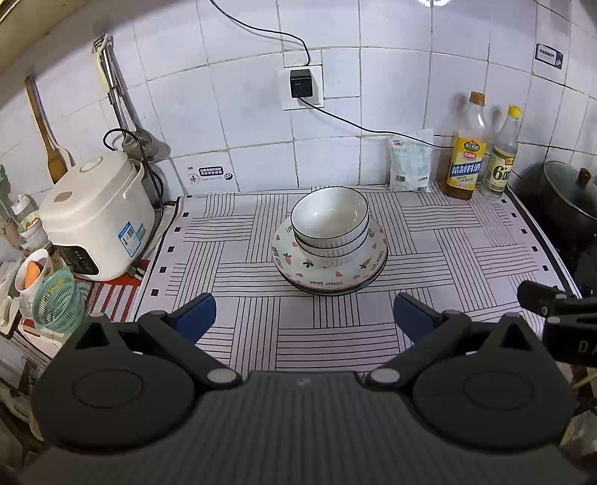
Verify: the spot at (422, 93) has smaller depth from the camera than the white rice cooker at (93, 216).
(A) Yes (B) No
B
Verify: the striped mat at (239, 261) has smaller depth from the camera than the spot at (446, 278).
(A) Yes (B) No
B
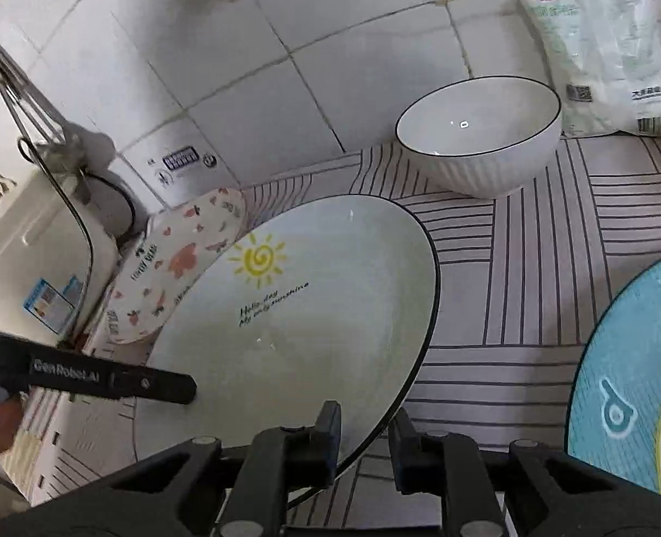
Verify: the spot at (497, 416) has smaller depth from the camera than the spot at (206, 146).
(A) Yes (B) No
A
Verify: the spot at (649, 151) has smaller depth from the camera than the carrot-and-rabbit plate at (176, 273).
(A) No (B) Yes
B
